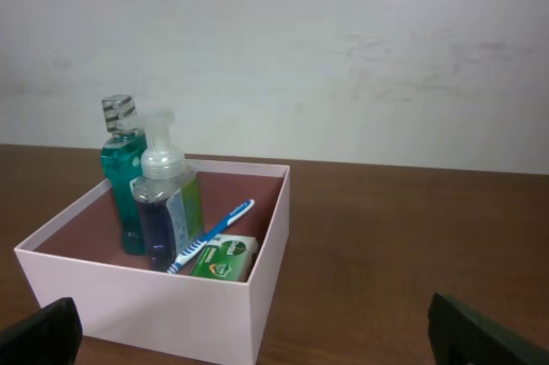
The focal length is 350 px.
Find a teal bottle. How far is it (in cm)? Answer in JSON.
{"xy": [124, 186], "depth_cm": 36.2}
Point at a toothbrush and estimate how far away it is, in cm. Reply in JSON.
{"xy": [217, 230], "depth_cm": 38.7}
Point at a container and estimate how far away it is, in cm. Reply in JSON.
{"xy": [153, 302], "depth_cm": 25.6}
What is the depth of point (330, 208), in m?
0.473
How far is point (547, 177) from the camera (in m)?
0.528
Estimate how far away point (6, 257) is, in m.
0.409
